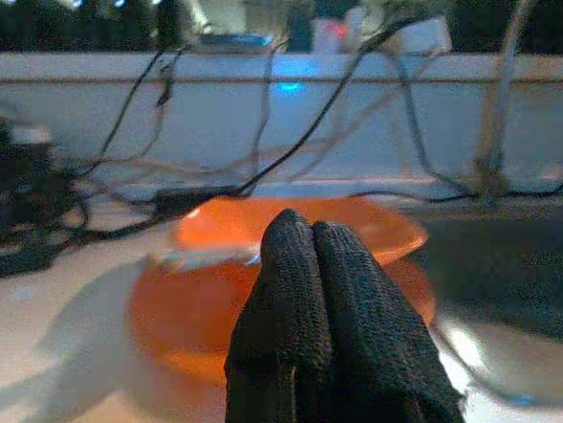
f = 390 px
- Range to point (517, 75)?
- 58.5 centimetres
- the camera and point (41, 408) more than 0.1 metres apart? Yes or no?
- yes
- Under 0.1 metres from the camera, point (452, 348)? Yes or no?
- no
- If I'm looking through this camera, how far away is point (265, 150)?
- 60.5 centimetres
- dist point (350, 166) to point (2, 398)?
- 52.7 centimetres
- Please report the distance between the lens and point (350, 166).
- 63.1 centimetres
